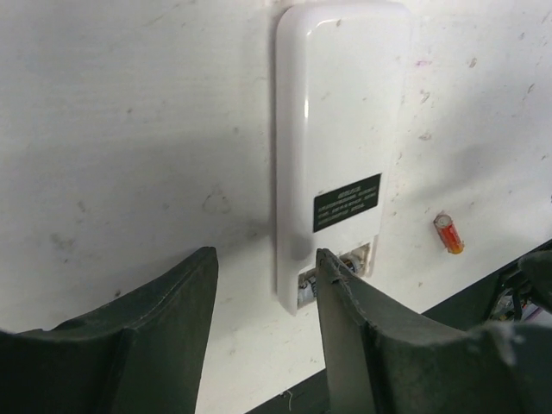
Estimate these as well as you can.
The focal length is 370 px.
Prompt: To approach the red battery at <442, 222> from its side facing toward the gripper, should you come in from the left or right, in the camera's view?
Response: Left

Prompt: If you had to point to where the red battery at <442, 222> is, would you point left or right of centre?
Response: Right

